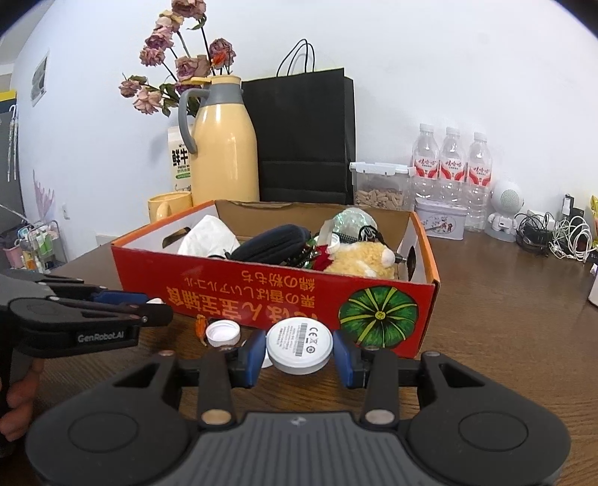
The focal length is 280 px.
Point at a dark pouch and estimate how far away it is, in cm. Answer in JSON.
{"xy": [279, 243], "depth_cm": 23.7}
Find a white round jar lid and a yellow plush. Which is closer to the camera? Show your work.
White round jar lid: pixel (298, 343), depth ≈ 13.0 cm
Yellow plush: pixel (362, 258), depth ≈ 25.4 cm
Comparison: 13.0 < 25.4
Closer: white round jar lid
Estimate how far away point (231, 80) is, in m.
0.427
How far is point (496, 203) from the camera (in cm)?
48.5
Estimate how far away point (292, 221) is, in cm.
42.7
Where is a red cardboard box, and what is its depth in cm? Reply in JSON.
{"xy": [378, 311], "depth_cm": 19.2}
